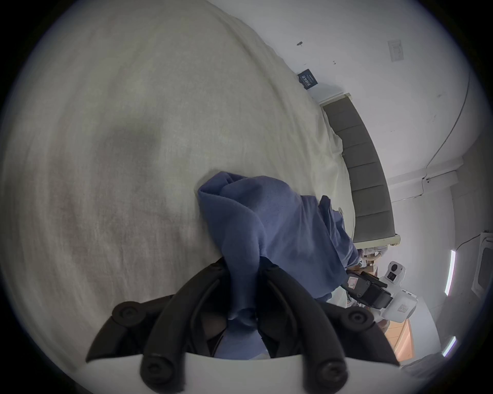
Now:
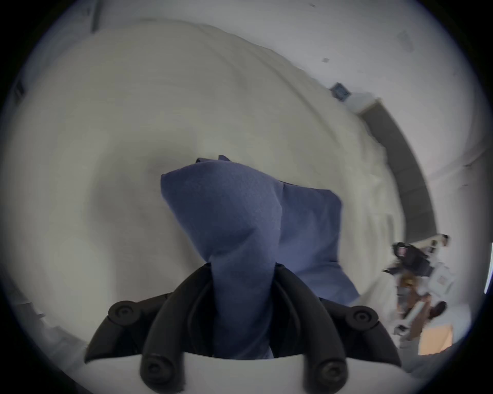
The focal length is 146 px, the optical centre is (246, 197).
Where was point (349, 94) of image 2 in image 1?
[315, 83]
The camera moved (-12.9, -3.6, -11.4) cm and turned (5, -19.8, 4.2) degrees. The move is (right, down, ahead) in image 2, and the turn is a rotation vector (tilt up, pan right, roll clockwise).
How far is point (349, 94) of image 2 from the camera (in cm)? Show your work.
Match in image 1: (315, 83)
Lens distortion: too large to triangulate
Depth by eye ≈ 82.0 cm
